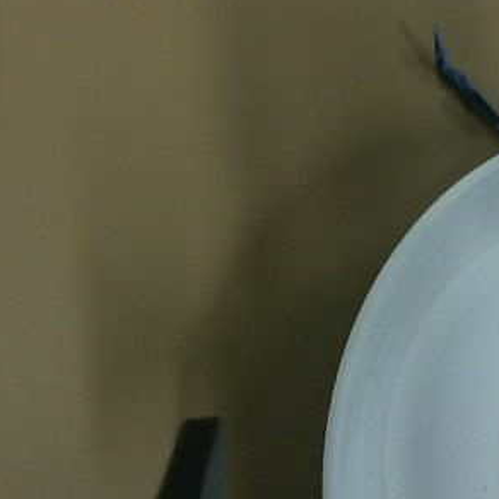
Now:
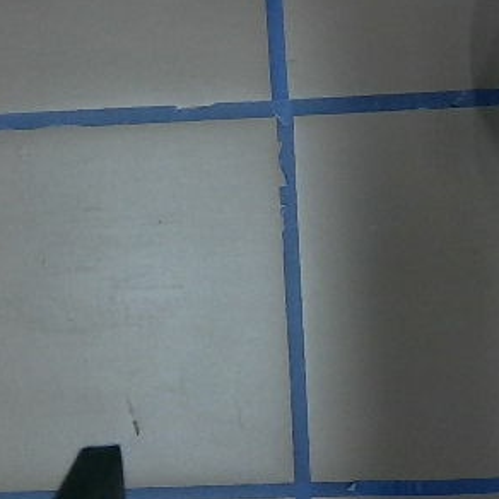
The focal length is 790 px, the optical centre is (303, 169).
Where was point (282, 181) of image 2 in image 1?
out of view
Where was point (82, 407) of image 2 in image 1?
out of view
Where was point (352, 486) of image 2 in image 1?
out of view
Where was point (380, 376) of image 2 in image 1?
out of view
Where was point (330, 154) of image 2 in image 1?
out of view
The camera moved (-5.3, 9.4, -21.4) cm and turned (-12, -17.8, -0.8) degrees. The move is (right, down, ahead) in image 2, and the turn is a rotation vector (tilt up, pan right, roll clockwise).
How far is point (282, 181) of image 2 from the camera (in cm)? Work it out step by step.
Same point in image 1: out of view, so can't triangulate
Depth ≈ 47.6 cm
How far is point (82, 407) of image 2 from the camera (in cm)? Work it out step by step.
Same point in image 1: out of view, so can't triangulate
Depth ≈ 49.9 cm
